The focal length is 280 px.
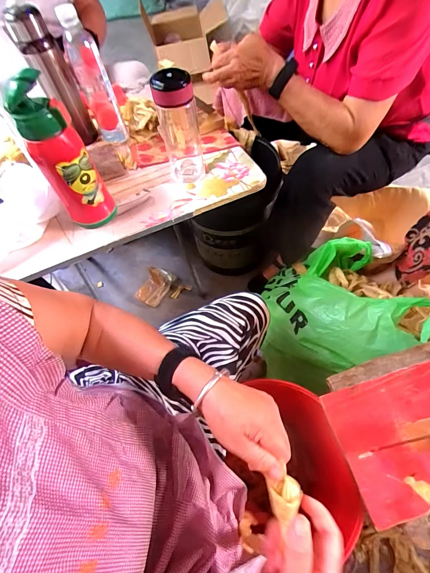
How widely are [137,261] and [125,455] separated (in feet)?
3.177

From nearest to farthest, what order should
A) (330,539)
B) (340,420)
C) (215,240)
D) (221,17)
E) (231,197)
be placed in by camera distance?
(330,539) → (340,420) → (231,197) → (215,240) → (221,17)

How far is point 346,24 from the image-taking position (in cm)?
62.4

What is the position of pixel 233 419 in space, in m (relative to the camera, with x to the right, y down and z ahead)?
(0.020, 0.137, 0.279)

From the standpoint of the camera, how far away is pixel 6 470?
0.630 feet

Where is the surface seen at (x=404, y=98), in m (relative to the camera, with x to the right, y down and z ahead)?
(0.439, -0.429, 0.659)

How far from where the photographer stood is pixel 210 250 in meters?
1.084

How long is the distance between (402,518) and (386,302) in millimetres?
417

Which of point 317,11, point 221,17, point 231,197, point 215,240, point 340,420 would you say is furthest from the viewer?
point 221,17

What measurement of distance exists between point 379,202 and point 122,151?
2.589 feet

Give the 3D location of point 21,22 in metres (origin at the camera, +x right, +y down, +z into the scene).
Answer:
(-0.368, -0.504, 0.614)

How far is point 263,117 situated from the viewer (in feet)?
3.221

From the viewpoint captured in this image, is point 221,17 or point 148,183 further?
point 221,17

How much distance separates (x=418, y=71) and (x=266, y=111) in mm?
450

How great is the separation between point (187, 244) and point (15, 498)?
3.313ft

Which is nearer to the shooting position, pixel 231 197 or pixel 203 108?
pixel 231 197

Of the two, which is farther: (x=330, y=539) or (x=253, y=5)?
(x=253, y=5)

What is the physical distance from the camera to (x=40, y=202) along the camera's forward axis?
0.575 meters

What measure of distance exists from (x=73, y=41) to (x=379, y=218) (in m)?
0.936

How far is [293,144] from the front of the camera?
1291 millimetres

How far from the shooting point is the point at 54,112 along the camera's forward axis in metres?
0.444

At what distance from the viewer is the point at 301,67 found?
77.0cm

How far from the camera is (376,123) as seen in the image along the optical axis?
24.06 inches
